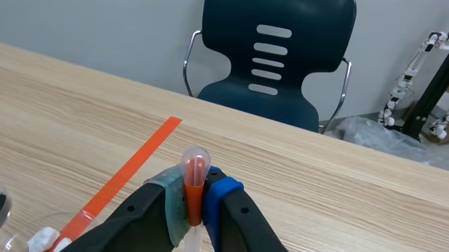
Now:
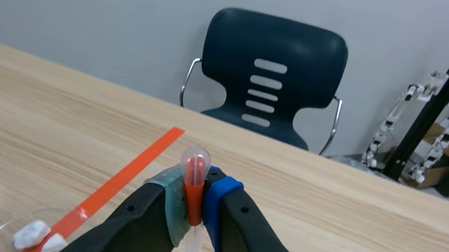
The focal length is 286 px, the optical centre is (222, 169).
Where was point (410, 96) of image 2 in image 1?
[431, 47]
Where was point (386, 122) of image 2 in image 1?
[405, 76]
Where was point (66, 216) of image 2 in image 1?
[73, 219]
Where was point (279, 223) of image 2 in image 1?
[274, 210]
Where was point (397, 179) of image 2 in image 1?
[417, 136]
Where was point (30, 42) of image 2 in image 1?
[29, 31]
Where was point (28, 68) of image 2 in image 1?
[26, 67]
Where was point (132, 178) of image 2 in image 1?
[132, 175]
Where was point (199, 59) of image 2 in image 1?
[199, 31]
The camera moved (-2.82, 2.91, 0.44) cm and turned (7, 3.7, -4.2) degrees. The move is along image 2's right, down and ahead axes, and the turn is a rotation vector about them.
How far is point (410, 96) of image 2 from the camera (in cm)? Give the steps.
In image 1: (431, 47)
Lens distortion: small
Corrected for the turn = (431, 47) rotated by (-7, -3.7, 4.2) degrees = (403, 104)
Shift in y = 104 - 96 = 8 px, too small to triangulate
Depth: about 133.9 cm
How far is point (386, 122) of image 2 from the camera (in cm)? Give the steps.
In image 1: (405, 76)
Lens distortion: small
Corrected for the turn = (405, 76) rotated by (-7, -3.7, 4.2) degrees = (380, 128)
Shift in x = 380 - 386 = -6 px, too small to triangulate
Depth: about 146.1 cm
